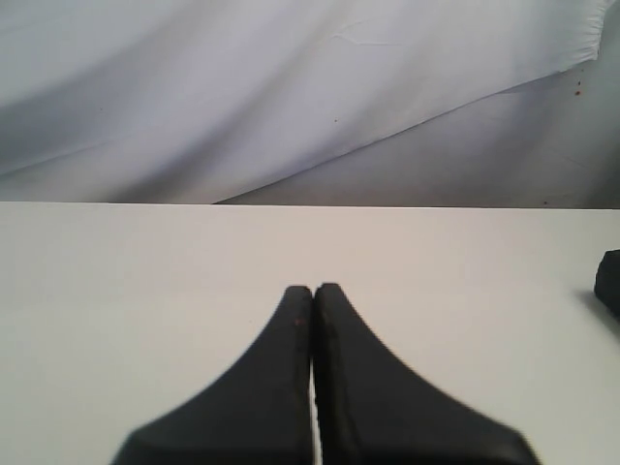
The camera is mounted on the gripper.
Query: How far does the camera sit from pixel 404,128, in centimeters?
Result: approx. 96.3 centimeters
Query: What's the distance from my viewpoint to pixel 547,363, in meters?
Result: approx. 0.428 meters
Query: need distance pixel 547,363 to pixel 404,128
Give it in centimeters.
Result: approx. 61.4 centimeters
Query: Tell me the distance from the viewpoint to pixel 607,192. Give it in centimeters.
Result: approx. 109.6 centimeters
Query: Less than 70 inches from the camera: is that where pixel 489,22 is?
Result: yes
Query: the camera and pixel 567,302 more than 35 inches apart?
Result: no
